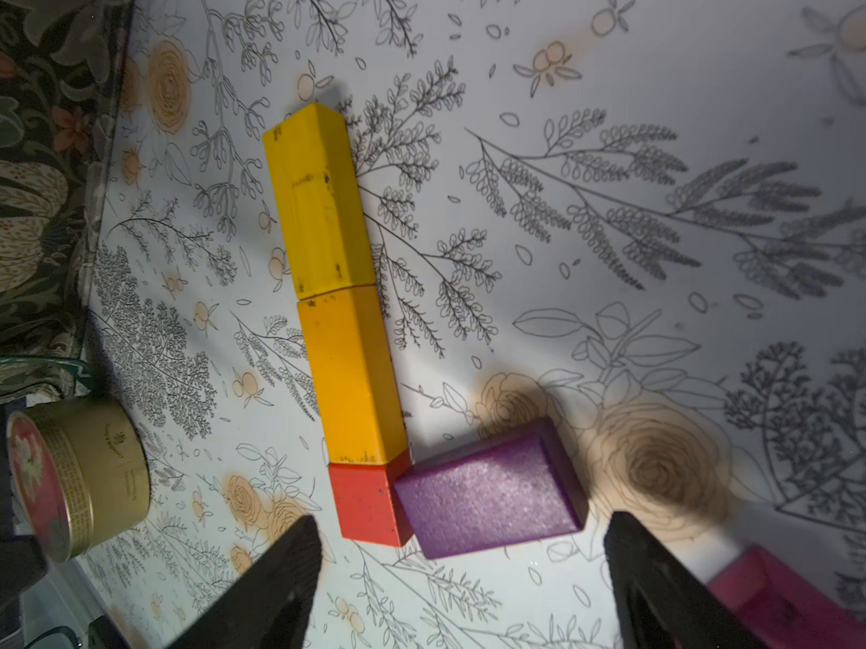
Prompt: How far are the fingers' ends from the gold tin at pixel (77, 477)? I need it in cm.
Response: 26.8

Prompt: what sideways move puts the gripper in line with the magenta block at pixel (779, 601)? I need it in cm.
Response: 7.2 to the right

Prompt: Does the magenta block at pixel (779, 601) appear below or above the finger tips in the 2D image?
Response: below

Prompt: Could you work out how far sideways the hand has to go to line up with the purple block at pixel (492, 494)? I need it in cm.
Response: 0.9 to the right

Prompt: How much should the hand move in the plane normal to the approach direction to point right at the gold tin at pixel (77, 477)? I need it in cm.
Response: 23.5 to the left, 8.8 down

